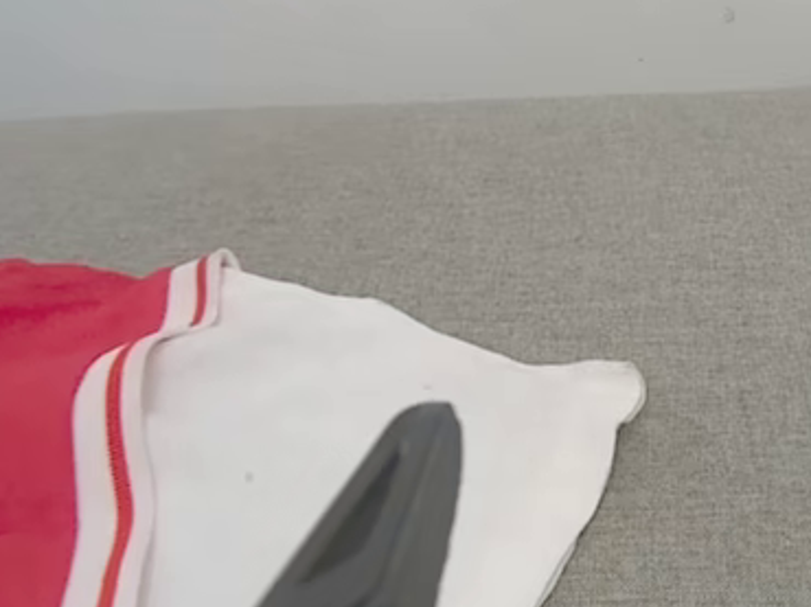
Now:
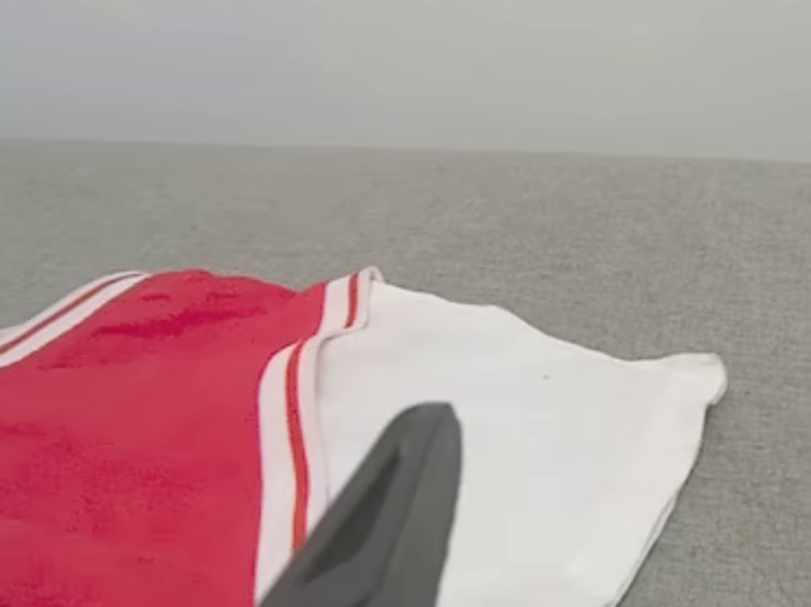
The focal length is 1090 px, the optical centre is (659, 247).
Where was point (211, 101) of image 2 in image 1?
out of view
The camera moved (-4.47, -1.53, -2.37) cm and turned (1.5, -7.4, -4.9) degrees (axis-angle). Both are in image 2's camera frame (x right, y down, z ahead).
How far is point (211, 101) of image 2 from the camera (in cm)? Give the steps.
Same point in image 1: out of view, so can't triangulate
Estimated depth ≈ 68.0 cm
